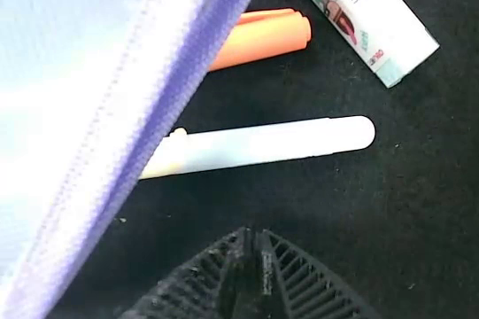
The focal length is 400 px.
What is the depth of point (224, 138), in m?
0.139
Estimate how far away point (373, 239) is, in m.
0.156
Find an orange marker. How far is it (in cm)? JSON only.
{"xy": [256, 41], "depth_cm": 14.2}
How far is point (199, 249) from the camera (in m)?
0.149
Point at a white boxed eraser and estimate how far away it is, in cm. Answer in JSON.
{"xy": [368, 19], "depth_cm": 14.3}
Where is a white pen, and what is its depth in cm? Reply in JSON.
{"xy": [266, 145], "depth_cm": 14.1}
